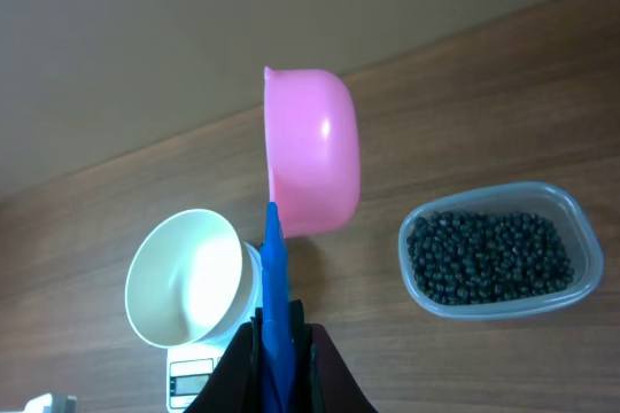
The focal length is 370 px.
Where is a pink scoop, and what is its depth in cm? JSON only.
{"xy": [312, 145], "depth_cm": 12.0}
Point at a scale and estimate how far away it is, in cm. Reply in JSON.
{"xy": [192, 359], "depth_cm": 47.5}
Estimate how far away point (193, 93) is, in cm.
62.9
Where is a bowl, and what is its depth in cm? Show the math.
Location: (539, 199)
Endpoints: (489, 186), (511, 317)
Size in the image = √((511 - 489)² + (317 - 186)²) = 133 px
Real size ≈ 12.3 cm
Distance from the camera = focal length · real size / size in the image = 370 · 12.3 / 133 = 34.2 cm
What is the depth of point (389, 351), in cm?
40.7
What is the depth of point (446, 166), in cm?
46.9
